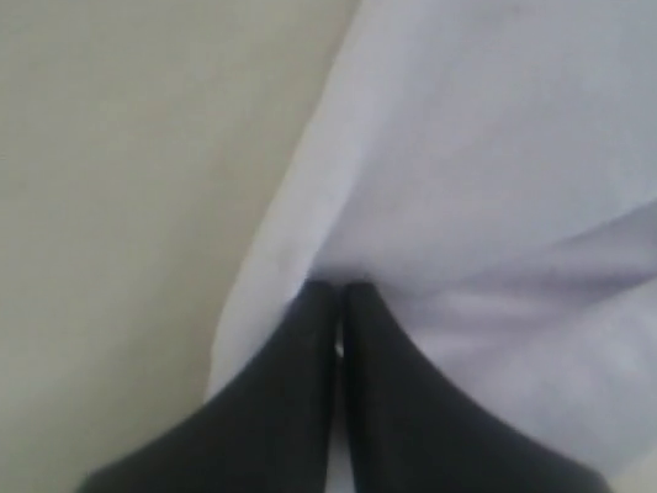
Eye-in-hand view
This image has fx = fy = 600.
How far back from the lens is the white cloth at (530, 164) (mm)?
136 millimetres.
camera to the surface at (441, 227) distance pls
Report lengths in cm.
13.3 centimetres.
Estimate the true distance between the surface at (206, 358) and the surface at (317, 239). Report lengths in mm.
33 millimetres.
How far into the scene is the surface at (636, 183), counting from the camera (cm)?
14.0 centimetres.
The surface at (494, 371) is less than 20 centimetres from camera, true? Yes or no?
Yes.
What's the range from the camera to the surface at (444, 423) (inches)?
3.0 inches.
